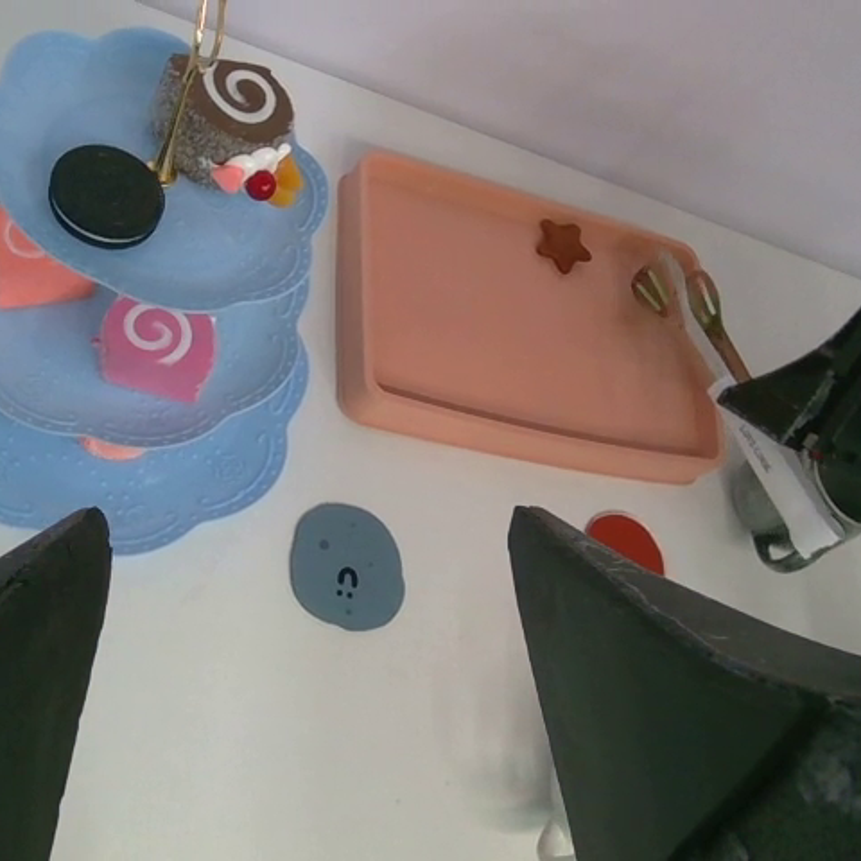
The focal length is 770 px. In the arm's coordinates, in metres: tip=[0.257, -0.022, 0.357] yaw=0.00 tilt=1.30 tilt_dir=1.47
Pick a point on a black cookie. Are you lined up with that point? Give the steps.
Black cookie: at (108, 196)
Spot straight below the gripper: (113, 681)
Offset right in the picture ≈ -0.042 m
Offset up in the picture ≈ 0.168 m
Picture right, in the arm's axes = (cos(yaw), sin(yaw)) = (cos(0.00), sin(0.00)) = (1.000, 0.000)
Picture up, in the arm's axes = (-sin(yaw), cos(yaw)) = (0.000, 1.000)
Move = offset right · picture right + offset up · picture up = -0.042 · (1.000, 0.000) + 0.168 · (0.000, 1.000) = (-0.042, 0.168) m
New position = tip + move = (0.257, -0.022) + (-0.042, 0.168) = (0.215, 0.146) m
Distance to move = √((-0.042)² + 0.168²) = 0.173 m
Lined up (within 0.02 m)? 0.173 ≥ 0.02, so no
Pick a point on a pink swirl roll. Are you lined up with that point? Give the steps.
Pink swirl roll: at (156, 347)
Spot straight below the gripper: (113, 681)
Offset right in the picture ≈ -0.008 m, after correcting for the viewing angle (in raw pixels, the point is right of the landing spot)
Offset up in the picture ≈ 0.147 m
Picture right, in the arm's axes = (cos(yaw), sin(yaw)) = (cos(0.00), sin(0.00)) = (1.000, 0.000)
Picture up, in the arm's axes = (-sin(yaw), cos(yaw)) = (0.000, 1.000)
Move = offset right · picture right + offset up · picture up = -0.008 · (1.000, 0.000) + 0.147 · (0.000, 1.000) = (-0.008, 0.147) m
New position = tip + move = (0.257, -0.022) + (-0.008, 0.147) = (0.249, 0.125) m
Distance to move = √((-0.008)² + 0.147²) = 0.147 m
Lined up (within 0.02 m)? 0.147 ≥ 0.02, so no
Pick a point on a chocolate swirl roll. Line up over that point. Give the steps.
Chocolate swirl roll: at (223, 112)
Spot straight below the gripper: (113, 681)
Offset right in the picture ≈ 0.000 m
Offset up in the picture ≈ 0.210 m
Picture right, in the arm's axes = (cos(yaw), sin(yaw)) = (cos(0.00), sin(0.00)) = (1.000, 0.000)
Picture up, in the arm's axes = (-sin(yaw), cos(yaw)) = (0.000, 1.000)
Move = offset right · picture right + offset up · picture up = 0.000 · (1.000, 0.000) + 0.210 · (0.000, 1.000) = (0.000, 0.210) m
New position = tip + move = (0.257, -0.022) + (0.000, 0.210) = (0.257, 0.188) m
Distance to move = √(0.000² + 0.210²) = 0.210 m
Lined up before the move (within 0.02 m)? 0.210 ≥ 0.02, so no
